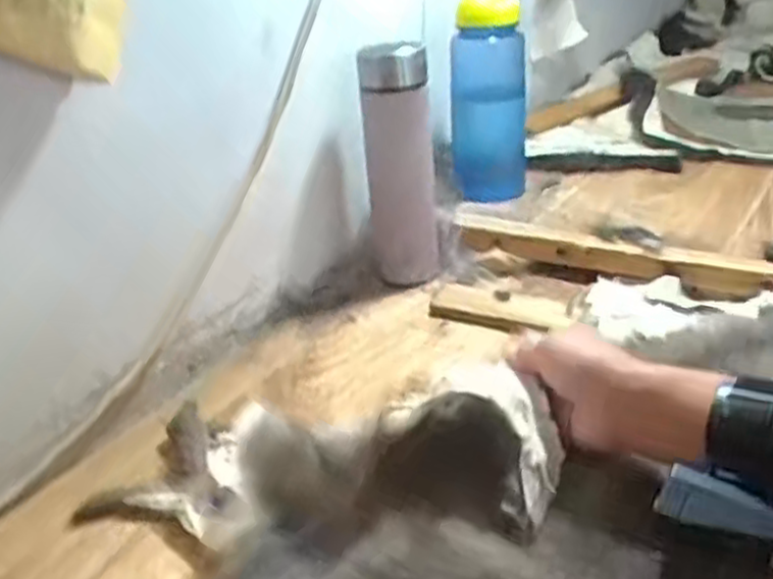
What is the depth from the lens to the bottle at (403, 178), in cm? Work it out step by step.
Edge pixels: (390, 42), (408, 285)
Physical span across the line of sight ~ 24.0 cm
Apparent span = sqrt((408 - 390)**2 + (285 - 42)**2) = 244 px
Focal length ~ 790 px
Distance from the camera = focal length * physical span / apparent span = 790 * 24.0 / 244 = 77.7 cm
